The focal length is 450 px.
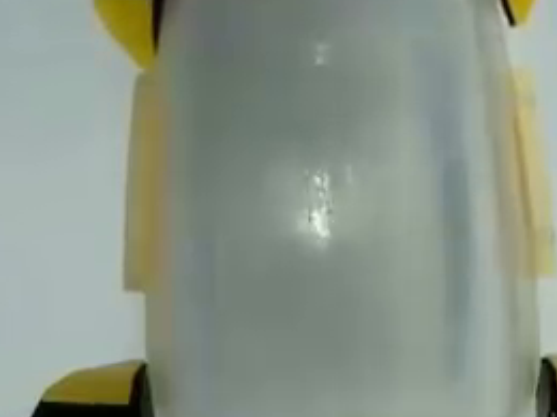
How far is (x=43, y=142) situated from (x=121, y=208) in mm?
57

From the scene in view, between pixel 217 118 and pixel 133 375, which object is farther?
pixel 217 118

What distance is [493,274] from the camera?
0.129m

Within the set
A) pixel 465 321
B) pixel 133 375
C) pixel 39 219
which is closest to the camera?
pixel 133 375

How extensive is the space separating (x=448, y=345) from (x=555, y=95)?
143 millimetres

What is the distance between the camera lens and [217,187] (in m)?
0.142

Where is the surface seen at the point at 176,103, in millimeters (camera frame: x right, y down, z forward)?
(-34, -33, 144)

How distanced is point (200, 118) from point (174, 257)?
4.5cm

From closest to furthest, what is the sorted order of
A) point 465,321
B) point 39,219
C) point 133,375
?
1. point 133,375
2. point 465,321
3. point 39,219

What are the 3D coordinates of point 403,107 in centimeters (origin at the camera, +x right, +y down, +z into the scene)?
(4.0, -3.2, 13.9)

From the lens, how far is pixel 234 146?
0.143 m

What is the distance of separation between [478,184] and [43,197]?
189 mm

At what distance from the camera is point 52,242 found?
0.644ft

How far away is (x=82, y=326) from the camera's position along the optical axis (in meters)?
0.190

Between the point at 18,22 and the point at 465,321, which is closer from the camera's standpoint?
the point at 465,321

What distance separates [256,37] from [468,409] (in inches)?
5.46

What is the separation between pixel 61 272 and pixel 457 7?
0.201 metres

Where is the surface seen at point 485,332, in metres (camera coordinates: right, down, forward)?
(0.062, 0.040, 0.126)

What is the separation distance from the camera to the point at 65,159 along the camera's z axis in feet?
0.661

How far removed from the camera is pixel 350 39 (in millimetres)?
142

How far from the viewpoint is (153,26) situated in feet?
0.451

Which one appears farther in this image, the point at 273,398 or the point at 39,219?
the point at 39,219

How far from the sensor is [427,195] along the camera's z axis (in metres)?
0.136
